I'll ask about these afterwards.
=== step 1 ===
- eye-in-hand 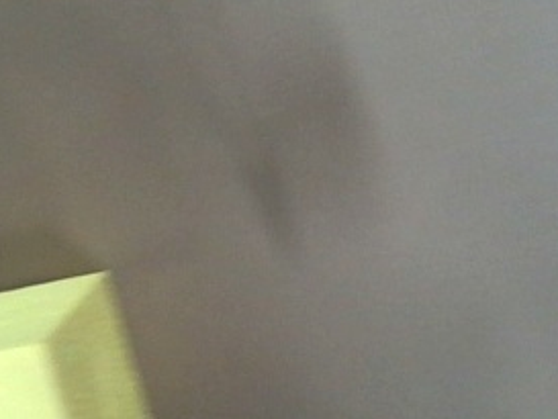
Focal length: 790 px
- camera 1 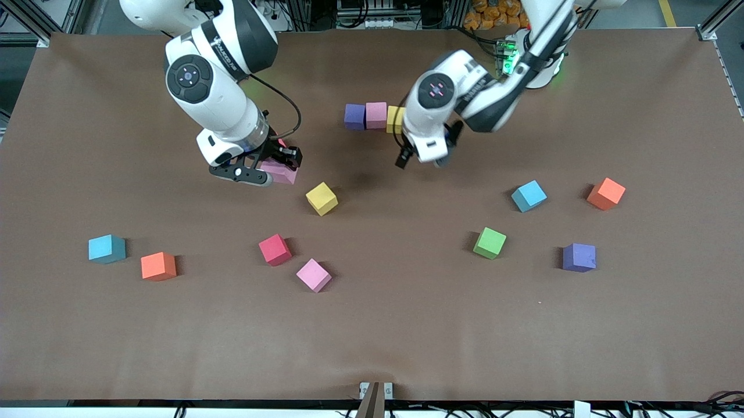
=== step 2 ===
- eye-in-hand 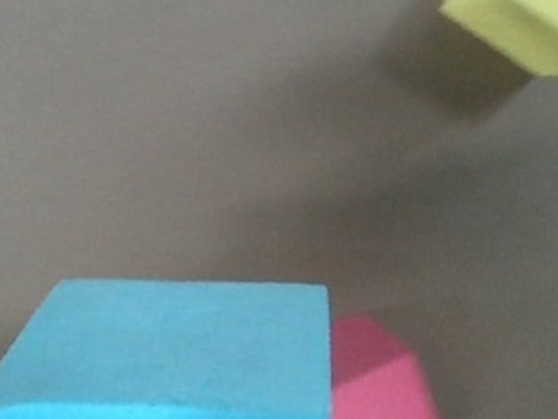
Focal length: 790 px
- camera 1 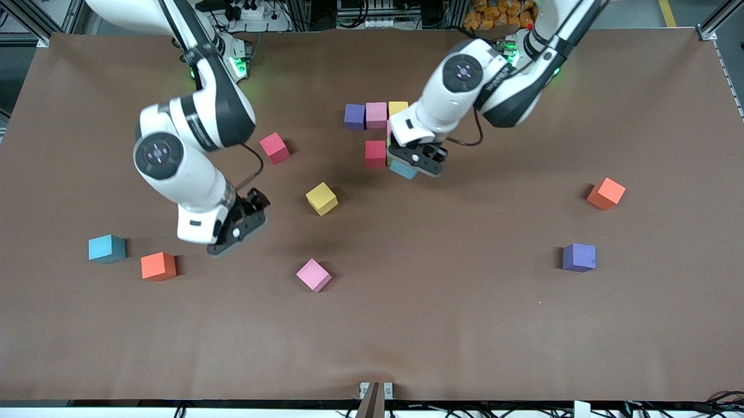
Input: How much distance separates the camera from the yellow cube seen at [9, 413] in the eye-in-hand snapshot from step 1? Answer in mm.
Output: About 203 millimetres.
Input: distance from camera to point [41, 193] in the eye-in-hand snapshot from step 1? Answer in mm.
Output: 250 millimetres or so.
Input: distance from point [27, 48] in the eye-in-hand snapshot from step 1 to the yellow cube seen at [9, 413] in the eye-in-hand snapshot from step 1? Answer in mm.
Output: I'd say 109 millimetres.
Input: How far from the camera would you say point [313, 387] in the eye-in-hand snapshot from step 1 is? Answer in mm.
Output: I'd say 254 millimetres.
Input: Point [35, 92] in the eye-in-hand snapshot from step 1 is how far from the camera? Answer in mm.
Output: Maybe 241 millimetres.
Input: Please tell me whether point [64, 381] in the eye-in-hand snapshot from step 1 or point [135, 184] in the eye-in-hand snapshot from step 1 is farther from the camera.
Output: Point [135, 184] in the eye-in-hand snapshot from step 1 is the more distant one.
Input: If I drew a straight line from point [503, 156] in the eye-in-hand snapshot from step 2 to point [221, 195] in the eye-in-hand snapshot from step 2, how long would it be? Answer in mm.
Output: Straight line: 136 millimetres.
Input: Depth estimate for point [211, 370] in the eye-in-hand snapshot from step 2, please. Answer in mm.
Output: Point [211, 370] in the eye-in-hand snapshot from step 2 sits about 141 millimetres away.
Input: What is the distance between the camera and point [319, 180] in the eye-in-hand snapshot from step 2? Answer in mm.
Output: Roughly 358 millimetres.
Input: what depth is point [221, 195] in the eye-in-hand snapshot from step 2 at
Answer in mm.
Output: The camera is 347 millimetres from point [221, 195] in the eye-in-hand snapshot from step 2.
